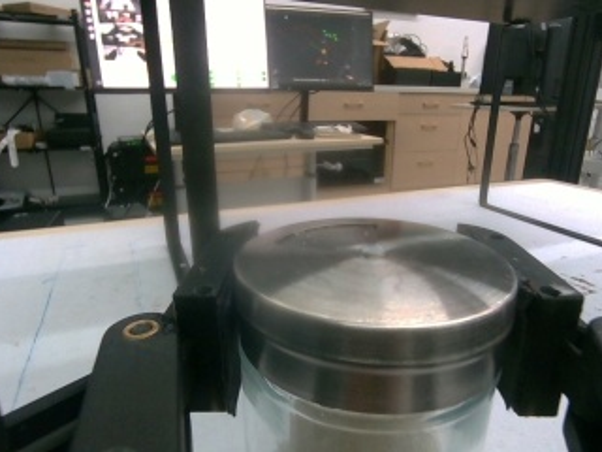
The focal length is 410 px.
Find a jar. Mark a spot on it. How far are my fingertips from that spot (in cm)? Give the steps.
Where the fingertips would meet: at (349, 254), depth ≈ 11.4 cm
Jar: at (377, 296), depth ≈ 7.2 cm
Ahead = object depth - fingertip depth = 7.2 - 11.4 = -4.2 cm
Right of the fingertips ≈ 0.1 cm
Down from the fingertips ≈ 0.5 cm
Straight-line distance = √(ahead² + right² + down²) = √((-4.2)² + 0.1² + 0.5²) = 4.2 cm
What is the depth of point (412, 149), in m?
2.972
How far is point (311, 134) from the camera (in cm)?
142.5
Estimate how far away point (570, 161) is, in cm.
133.1
